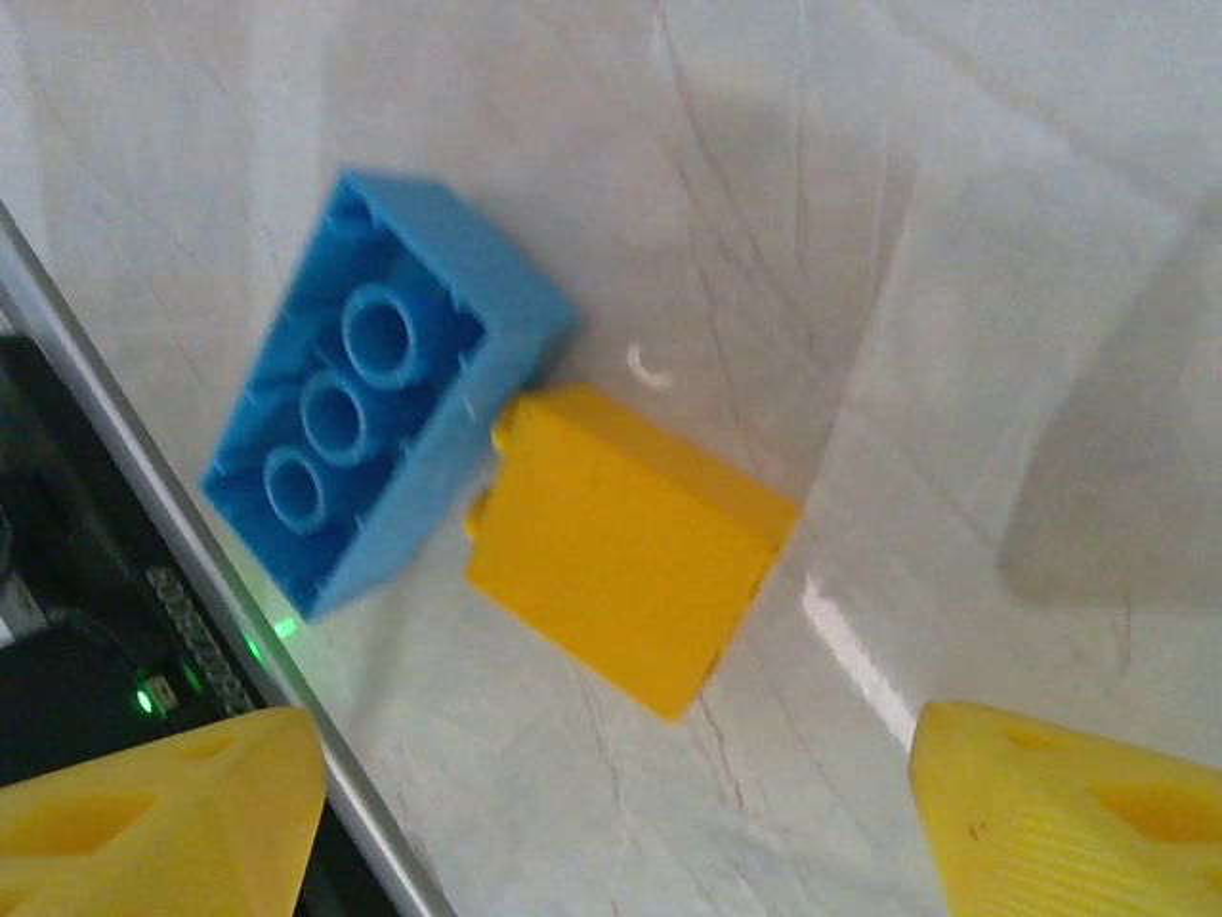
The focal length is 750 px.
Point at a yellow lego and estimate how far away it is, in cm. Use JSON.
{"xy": [623, 545], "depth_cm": 9.8}
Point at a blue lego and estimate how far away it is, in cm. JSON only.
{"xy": [382, 440], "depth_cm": 11.1}
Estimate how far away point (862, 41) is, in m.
0.086
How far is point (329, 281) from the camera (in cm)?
10.7
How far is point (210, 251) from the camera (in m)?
0.147
